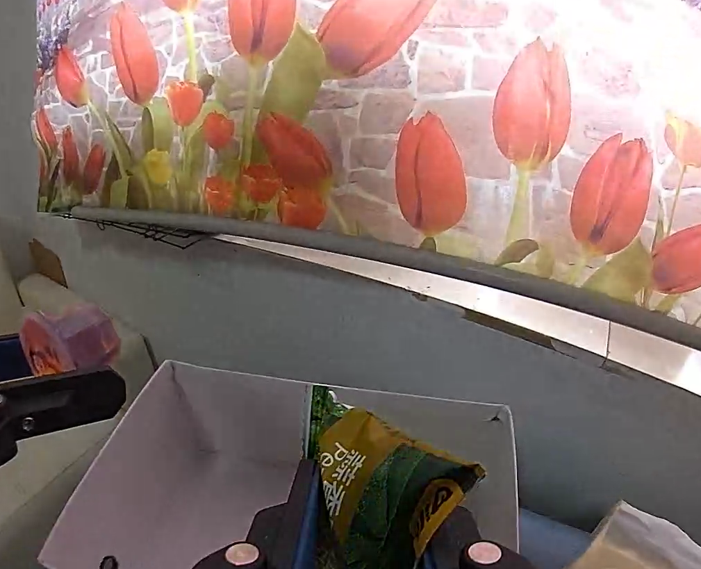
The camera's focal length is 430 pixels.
[INFO] proximity winner the surface at (482,363) vs the green snack bag: the green snack bag
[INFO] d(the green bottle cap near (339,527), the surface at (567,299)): green bottle cap not found
[INFO] the surface at (629,430) camera distance: 33.0cm
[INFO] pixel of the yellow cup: no yellow cup in view
